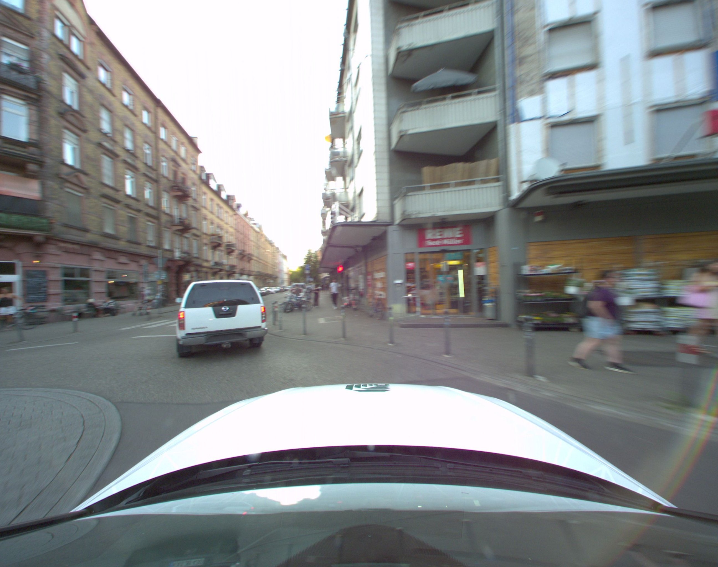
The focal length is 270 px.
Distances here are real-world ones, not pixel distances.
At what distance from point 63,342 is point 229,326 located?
26.4ft

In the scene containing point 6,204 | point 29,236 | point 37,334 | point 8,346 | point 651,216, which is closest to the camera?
point 651,216

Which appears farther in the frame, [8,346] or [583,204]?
[8,346]

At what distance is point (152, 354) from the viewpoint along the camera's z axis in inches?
256

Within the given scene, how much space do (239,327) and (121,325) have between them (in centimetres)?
1180

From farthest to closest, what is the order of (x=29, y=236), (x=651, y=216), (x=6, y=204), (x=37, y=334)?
(x=29, y=236) > (x=6, y=204) > (x=37, y=334) > (x=651, y=216)

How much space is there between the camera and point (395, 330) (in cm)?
789

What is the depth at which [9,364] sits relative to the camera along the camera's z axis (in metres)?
6.04

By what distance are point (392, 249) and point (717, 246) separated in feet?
27.8

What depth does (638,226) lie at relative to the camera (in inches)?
282

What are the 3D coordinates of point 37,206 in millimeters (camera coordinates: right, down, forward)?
(-16141, -3655, 13266)

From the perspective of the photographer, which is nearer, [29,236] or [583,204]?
[583,204]

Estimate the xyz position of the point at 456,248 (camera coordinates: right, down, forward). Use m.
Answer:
(3.18, -1.14, 9.27)

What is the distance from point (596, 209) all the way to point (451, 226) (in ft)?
12.8

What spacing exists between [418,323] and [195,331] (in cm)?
597

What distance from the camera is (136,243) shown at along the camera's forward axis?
69.4ft

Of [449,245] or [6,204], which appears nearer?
[449,245]

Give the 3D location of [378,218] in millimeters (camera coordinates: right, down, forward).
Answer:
(520, -2281, 9830)

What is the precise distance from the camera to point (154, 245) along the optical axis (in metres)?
23.7

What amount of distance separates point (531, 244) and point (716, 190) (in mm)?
4319

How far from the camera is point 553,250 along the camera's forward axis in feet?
25.1

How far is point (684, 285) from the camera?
502 cm

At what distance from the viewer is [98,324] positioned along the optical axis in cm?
1377
